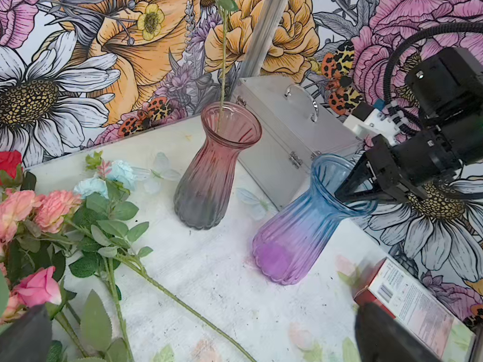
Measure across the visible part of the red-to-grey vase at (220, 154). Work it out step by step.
Actual span ≈ 22.6 cm
Edges: (196, 229), (238, 104)
Apparent span = √((238 − 196)² + (229 − 104)²) = 132 px
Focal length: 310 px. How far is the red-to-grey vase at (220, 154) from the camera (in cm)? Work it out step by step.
Distance from the camera = focal length × actual span / apparent span = 310 × 22.6 / 132 = 53.1 cm
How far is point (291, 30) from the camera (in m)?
0.787
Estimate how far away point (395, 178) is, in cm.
39.3
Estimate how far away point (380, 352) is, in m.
0.086
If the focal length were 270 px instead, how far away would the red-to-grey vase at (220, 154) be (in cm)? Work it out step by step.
Distance from the camera = focal length × actual span / apparent span = 270 × 22.6 / 132 = 46.2 cm
